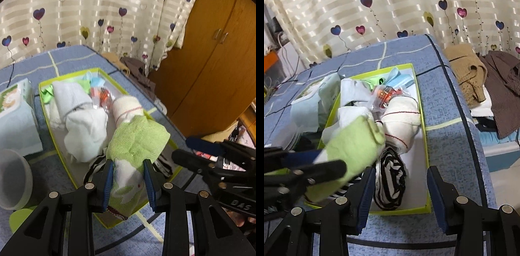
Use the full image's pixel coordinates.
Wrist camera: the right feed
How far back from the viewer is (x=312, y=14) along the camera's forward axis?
1.590ft

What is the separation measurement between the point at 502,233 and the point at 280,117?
551 millimetres

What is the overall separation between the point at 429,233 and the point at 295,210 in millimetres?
130

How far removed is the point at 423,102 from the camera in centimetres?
26.1

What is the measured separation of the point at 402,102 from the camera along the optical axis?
0.20 m

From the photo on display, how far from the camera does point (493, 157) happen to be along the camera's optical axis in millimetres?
542

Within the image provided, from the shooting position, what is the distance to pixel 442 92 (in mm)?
254

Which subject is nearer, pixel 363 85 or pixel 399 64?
pixel 363 85

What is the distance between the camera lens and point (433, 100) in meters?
0.26

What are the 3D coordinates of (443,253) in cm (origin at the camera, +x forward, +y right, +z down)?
(11.0, 4.9, 12.5)

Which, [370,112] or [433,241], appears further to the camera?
[370,112]

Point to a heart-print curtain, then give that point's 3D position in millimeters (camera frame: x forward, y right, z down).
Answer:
[413, 2], at (484, 81, -523)

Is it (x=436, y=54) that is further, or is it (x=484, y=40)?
(x=484, y=40)

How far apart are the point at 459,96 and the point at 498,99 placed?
1.311 ft

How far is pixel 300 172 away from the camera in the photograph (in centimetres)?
10.5

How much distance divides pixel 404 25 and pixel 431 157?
1.970 ft

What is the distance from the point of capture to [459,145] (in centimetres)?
18.3

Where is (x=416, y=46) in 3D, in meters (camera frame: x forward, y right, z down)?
(0.443, 0.074, -0.261)
